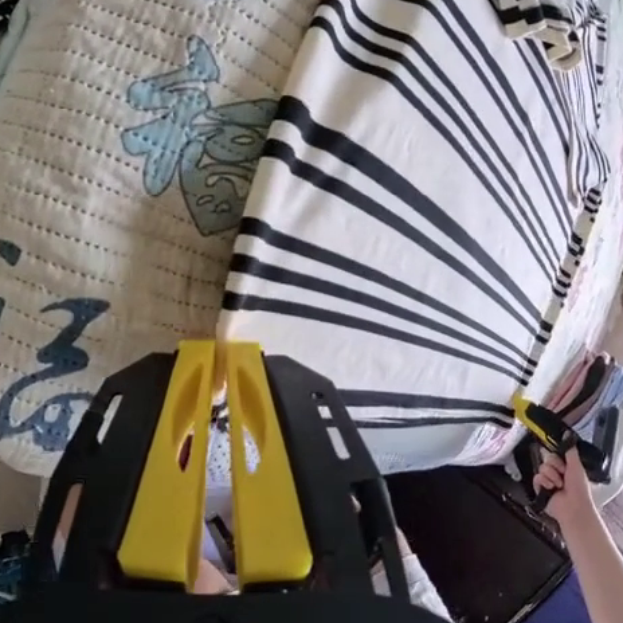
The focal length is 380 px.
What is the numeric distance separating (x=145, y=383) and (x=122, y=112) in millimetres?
123

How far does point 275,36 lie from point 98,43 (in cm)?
8.6

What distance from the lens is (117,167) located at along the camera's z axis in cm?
14.3

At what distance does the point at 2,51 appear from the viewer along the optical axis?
26.0cm

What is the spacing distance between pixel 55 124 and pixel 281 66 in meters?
0.11

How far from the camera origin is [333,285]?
23.4 cm

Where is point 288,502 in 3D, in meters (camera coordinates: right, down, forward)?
(-0.003, 0.039, 0.071)

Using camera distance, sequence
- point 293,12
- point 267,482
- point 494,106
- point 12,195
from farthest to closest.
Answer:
point 494,106
point 293,12
point 12,195
point 267,482

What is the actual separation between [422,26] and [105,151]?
214 millimetres

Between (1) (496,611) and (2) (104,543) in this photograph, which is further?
(1) (496,611)

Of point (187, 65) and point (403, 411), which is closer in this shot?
point (187, 65)

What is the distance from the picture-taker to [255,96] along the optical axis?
168 mm

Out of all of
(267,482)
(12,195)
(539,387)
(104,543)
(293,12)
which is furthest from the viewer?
(539,387)

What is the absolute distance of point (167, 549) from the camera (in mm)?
57

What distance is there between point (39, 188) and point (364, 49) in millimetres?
189

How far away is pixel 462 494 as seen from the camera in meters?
1.24

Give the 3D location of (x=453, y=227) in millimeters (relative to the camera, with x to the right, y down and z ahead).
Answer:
(116, -67, 298)

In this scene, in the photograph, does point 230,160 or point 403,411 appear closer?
point 230,160

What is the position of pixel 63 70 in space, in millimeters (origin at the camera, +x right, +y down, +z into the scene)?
(-103, -112, 125)

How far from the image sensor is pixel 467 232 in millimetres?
314

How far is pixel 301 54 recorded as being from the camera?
170mm

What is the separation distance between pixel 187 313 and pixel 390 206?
0.15 m

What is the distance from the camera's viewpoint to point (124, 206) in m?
0.15
